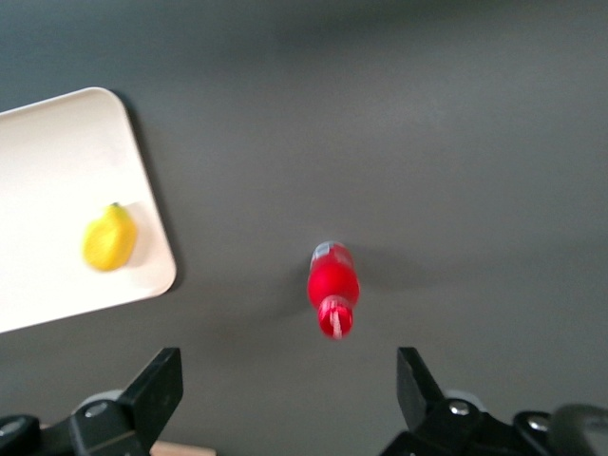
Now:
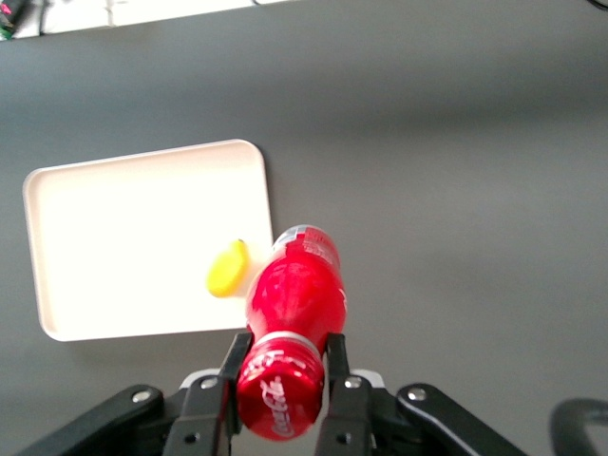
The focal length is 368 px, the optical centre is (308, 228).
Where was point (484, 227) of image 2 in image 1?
[383, 152]
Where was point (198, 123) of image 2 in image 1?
[40, 74]
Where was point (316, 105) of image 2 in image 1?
[175, 34]
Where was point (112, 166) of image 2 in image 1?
out of view
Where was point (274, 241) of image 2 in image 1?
[155, 201]
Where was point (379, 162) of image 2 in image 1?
[257, 93]
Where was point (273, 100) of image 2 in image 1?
[123, 33]
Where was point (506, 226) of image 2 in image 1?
[407, 148]
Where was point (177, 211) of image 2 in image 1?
[40, 181]
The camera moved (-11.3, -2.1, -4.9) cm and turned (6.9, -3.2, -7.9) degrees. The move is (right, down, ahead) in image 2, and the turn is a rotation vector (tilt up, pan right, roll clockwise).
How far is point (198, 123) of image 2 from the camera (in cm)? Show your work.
Same point in image 1: (40, 74)
Lens distortion: small
With the camera's turn undone = (40, 74) rotated by (-6.9, 3.2, 7.9) degrees = (100, 97)
Disparity in x = 100 - 198 = -98 px
Pixels from centre = 100 - 308 = -208 px
Depth = (focal length * move right - pixels from centre * move ahead) / disparity = (368 * (-11.3) - (-208) * (-4.9)) / (-98) = (-4158.4 - 1019.2) / (-98) = -5177.6 / (-98) = 52.8 cm
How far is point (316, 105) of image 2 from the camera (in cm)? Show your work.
Same point in image 1: (175, 34)
Lens distortion: small
With the camera's turn undone = (175, 34) rotated by (-6.9, 3.2, 7.9) degrees = (227, 76)
Disparity in x = 227 - 316 = -89 px
Pixels from centre = 227 - 308 = -81 px
Depth = (focal length * move right - pixels from centre * move ahead) / disparity = (368 * (-11.3) - (-81) * (-4.9)) / (-89) = (-4158.4 - 396.9) / (-89) = -4555.3 / (-89) = 51.2 cm
